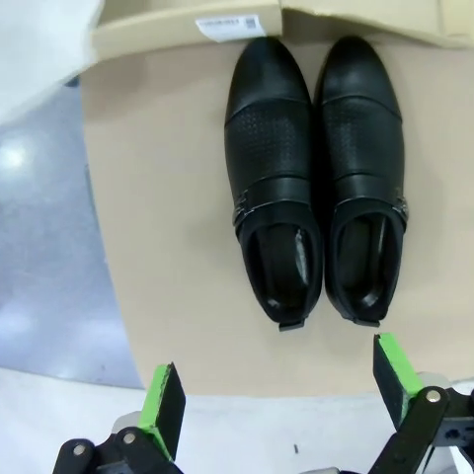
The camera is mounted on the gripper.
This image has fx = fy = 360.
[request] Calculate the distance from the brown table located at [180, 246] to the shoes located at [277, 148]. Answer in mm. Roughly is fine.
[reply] about 172 mm
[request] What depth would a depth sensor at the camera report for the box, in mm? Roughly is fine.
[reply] about 265 mm
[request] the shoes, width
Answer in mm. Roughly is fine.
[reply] about 84 mm
